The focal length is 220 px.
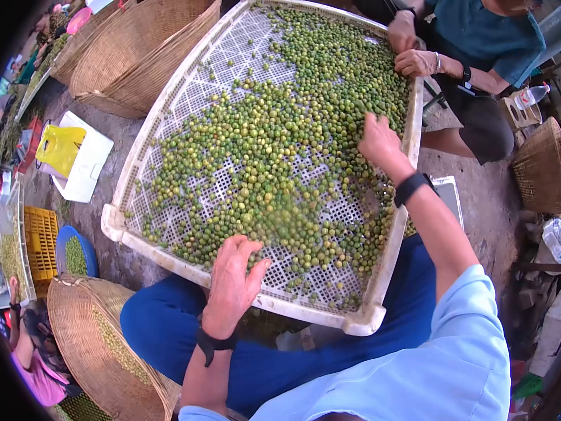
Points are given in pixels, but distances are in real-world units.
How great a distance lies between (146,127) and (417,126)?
58.3 centimetres

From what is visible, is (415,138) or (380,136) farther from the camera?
(415,138)

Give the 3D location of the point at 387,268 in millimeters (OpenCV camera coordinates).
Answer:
(191, 106, 346)

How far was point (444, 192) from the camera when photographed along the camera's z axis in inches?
22.74

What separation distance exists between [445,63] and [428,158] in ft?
1.50

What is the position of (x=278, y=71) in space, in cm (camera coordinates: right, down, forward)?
(-1.4, -32.4, 43.3)

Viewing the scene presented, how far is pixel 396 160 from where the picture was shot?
290mm

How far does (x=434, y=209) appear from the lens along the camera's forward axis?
24.6 centimetres

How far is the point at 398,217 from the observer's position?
353mm

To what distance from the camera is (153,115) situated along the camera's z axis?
379 millimetres

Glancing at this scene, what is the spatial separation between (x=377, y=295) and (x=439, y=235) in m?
0.16

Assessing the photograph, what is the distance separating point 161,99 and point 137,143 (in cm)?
10.9

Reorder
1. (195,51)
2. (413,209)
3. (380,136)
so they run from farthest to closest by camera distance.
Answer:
(195,51)
(380,136)
(413,209)

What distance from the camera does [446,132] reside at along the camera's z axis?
42.7 centimetres

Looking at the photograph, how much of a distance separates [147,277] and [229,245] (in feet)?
1.91

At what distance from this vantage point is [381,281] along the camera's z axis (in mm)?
344

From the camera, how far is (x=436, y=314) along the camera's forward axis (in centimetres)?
20.2

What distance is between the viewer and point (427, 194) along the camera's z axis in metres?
0.26

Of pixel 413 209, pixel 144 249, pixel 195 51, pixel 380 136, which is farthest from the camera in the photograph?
pixel 195 51

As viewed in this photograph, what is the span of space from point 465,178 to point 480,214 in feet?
0.62

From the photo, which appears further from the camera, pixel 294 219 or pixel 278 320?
pixel 278 320

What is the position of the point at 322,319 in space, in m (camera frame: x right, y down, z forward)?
(0.069, 0.191, 0.337)

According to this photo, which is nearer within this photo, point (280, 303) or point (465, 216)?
point (280, 303)
